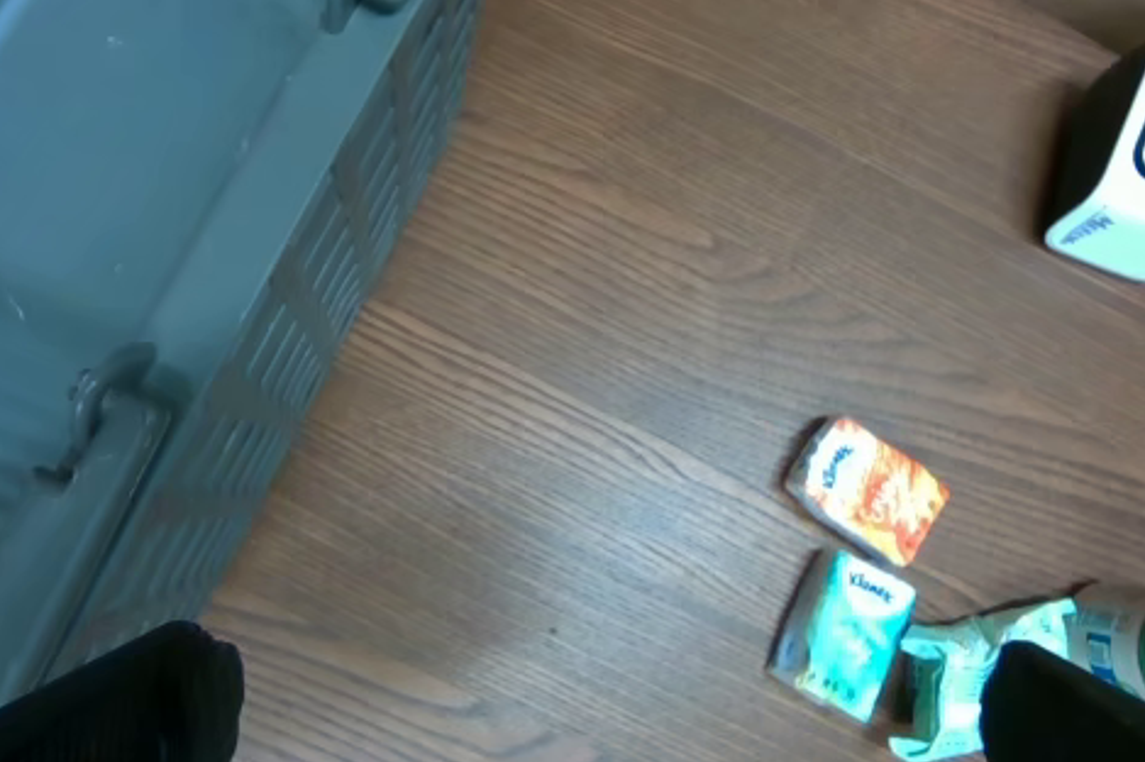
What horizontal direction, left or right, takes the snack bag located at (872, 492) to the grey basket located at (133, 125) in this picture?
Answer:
left
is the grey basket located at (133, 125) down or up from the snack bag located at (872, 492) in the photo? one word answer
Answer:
up
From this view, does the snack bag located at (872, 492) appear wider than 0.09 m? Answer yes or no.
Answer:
No.
